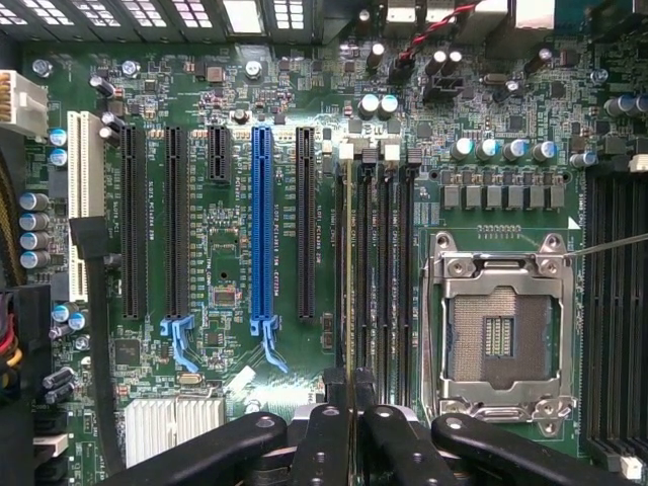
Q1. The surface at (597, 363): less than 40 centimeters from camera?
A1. Yes

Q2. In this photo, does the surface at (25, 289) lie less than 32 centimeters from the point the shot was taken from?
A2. Yes

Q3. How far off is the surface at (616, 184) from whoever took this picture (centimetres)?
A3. 19.5 centimeters

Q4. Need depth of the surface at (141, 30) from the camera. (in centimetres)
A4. 18.3 centimeters

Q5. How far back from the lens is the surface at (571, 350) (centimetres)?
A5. 20.1 centimeters

